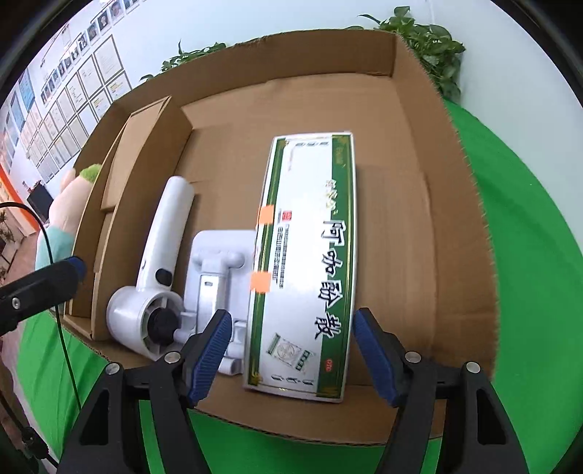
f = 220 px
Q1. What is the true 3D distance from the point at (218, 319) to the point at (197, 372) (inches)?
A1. About 1.4 in apart.

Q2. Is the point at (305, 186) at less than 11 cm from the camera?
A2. No

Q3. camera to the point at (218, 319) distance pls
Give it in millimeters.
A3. 102 mm or so.

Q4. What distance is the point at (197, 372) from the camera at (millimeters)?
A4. 69 mm.

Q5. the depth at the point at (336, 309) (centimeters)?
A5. 13.1 cm, roughly.

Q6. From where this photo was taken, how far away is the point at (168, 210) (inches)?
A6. 6.9 in.

